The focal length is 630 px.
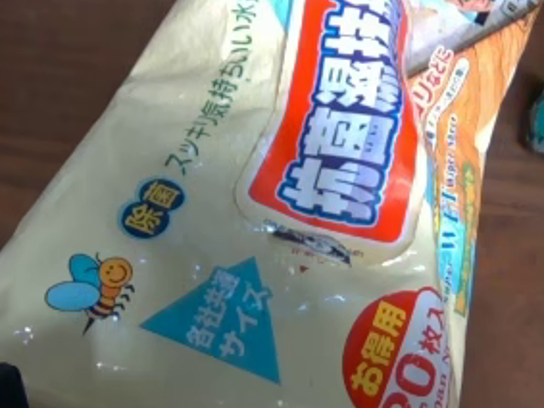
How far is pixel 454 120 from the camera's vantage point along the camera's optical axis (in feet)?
0.668

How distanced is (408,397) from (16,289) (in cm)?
9.2

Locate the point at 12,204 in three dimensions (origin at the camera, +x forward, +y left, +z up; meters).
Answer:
(0.192, 0.077, 0.000)

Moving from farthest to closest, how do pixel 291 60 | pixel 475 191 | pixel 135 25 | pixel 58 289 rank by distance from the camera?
pixel 135 25 → pixel 475 191 → pixel 291 60 → pixel 58 289

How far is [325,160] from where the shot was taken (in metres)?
0.167

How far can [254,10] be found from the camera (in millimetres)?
185

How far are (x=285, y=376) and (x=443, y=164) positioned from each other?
8.7 cm

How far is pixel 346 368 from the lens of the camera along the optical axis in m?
0.145

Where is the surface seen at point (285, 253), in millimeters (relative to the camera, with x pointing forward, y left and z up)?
(157, -4, -12)

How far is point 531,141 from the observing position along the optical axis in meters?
0.224

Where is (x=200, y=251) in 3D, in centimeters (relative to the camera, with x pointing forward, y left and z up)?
(15.5, 1.7, -1.1)

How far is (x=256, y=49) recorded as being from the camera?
0.183 m

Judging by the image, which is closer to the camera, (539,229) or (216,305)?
(216,305)

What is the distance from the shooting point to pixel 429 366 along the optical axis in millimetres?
150

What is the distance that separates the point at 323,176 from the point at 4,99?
108 mm

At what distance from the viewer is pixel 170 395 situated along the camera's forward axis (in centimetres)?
13.9

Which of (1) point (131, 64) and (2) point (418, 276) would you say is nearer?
(2) point (418, 276)

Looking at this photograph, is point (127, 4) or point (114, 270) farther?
point (127, 4)

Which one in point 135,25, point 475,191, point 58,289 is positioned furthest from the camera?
point 135,25

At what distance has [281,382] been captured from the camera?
14.2 cm

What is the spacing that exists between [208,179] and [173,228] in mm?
17

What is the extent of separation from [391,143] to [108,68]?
0.102 meters
